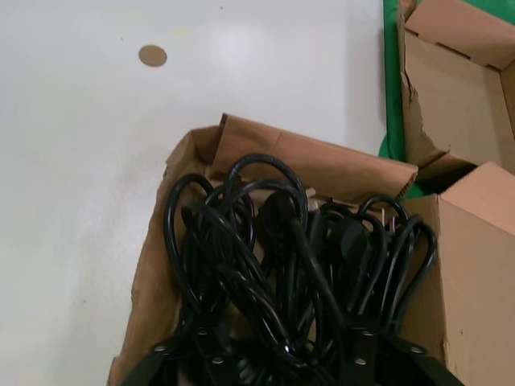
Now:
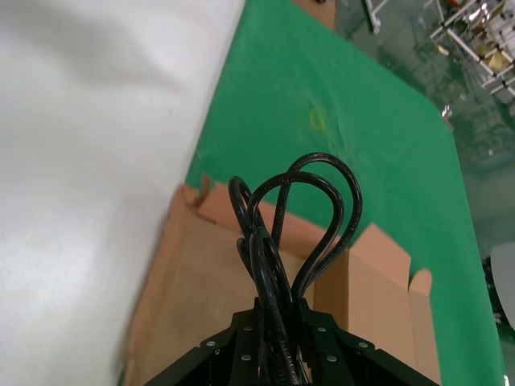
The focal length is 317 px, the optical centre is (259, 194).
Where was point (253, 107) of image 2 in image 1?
out of view
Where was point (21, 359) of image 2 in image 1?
[328, 105]
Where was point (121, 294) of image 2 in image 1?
[370, 77]
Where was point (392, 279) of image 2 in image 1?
out of view
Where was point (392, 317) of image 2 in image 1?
out of view
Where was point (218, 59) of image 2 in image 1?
out of view
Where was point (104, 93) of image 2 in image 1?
out of view
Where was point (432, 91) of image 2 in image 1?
out of view
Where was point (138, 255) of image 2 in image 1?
[371, 55]
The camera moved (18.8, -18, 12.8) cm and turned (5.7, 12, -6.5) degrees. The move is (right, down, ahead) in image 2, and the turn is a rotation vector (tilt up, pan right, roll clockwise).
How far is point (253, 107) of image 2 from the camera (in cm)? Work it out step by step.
In image 1: out of view, so can't triangulate
Depth ≈ 46.1 cm
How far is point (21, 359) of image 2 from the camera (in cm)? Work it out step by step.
In image 1: (328, 105)
Lens distortion: small
Corrected for the turn = (328, 105) rotated by (-5.7, -12, 6.5) degrees = (267, 144)
Parallax in x = 267 − 21 = 246 px
Pixels from centre = 267 − 259 = 8 px
Depth = (focal length × move right − pixels from centre × move ahead) / parallax = (317 × 18.8 − 8 × 12.8) / 246 = (5959.6 − 102.4) / 246 = 5857.2 / 246 = 23.8 cm
